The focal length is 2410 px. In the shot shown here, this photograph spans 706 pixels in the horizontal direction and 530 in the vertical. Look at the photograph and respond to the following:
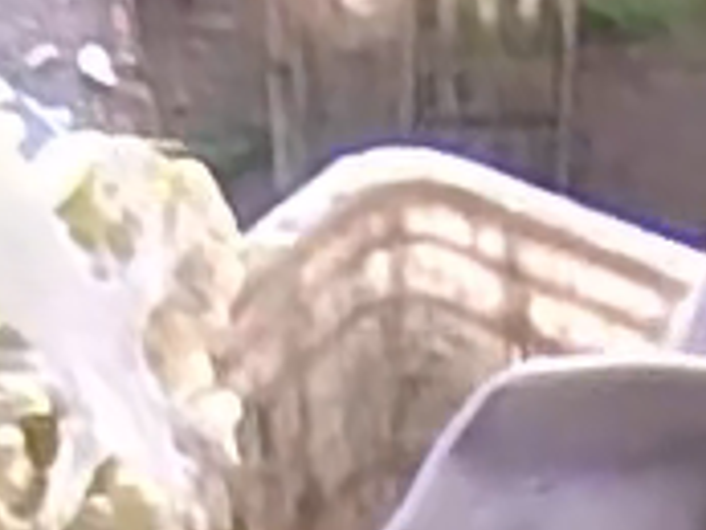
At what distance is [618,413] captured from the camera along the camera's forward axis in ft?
1.03

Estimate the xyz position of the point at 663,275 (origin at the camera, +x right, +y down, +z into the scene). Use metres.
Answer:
(0.100, 0.003, 0.770)

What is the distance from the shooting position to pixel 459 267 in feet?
2.67

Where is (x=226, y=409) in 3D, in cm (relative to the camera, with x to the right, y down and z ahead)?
(-3.3, 3.8, 63.6)

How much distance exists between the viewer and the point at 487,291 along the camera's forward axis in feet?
2.67

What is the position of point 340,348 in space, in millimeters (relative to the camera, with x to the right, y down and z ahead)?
(-4, 30, 851)

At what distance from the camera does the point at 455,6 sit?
0.99m

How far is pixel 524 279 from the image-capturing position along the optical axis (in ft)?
2.62

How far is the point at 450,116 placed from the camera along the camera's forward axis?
1.03m

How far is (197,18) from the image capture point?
1.47 meters

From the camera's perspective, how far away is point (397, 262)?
0.82 meters

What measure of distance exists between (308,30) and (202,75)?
426 mm

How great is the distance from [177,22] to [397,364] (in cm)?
62.5

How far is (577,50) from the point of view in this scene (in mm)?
979
